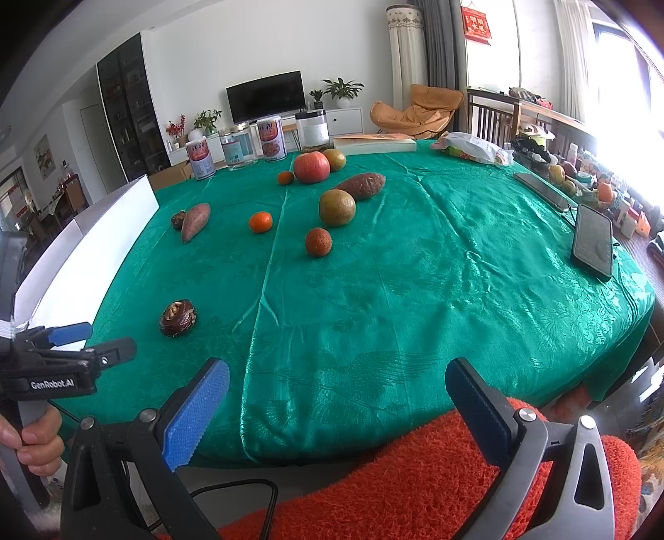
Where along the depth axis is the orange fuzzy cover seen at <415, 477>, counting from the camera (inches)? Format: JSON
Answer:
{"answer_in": 3.9}
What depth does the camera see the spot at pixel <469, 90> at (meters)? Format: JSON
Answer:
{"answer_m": 1.603}
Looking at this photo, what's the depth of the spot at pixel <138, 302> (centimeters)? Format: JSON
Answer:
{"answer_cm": 27.0}
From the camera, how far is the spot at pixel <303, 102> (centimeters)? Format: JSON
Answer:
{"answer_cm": 233.9}
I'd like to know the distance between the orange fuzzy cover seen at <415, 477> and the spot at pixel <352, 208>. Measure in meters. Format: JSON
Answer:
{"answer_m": 0.290}
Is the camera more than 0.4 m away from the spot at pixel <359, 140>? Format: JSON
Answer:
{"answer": true}
